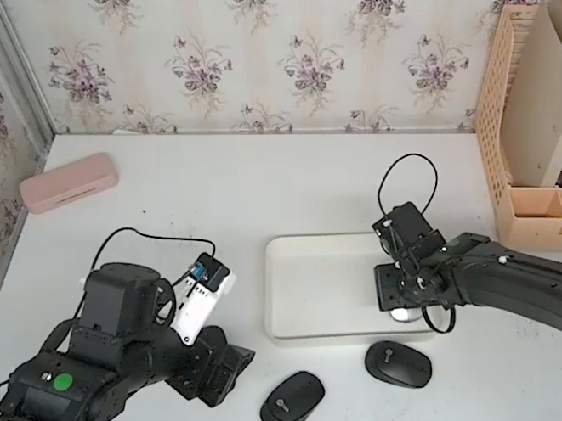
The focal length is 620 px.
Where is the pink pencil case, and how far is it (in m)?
(55, 186), 1.115 m
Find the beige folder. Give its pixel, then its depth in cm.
(548, 88), 100.9 cm
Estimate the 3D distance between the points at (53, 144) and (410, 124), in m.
0.707
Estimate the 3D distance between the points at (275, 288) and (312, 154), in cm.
33.9
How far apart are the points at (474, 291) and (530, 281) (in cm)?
8.2
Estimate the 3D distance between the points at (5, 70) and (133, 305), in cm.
72.6
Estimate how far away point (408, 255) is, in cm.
78.1
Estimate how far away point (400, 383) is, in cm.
89.4
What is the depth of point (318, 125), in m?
1.261
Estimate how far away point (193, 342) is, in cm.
65.8
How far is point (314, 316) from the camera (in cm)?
96.9
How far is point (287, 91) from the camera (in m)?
1.199
